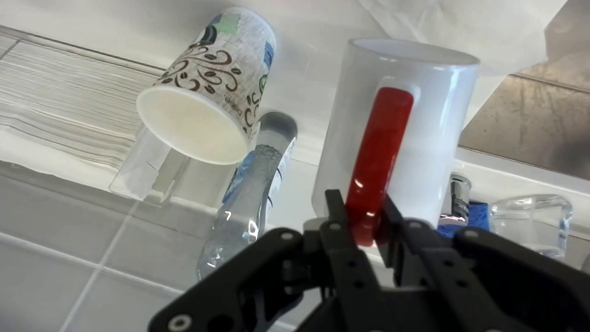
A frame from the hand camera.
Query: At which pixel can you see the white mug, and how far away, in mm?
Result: x=424, y=142, 164 mm
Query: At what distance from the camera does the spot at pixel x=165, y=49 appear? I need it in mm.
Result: 356 mm
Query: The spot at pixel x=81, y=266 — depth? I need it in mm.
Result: 398 mm
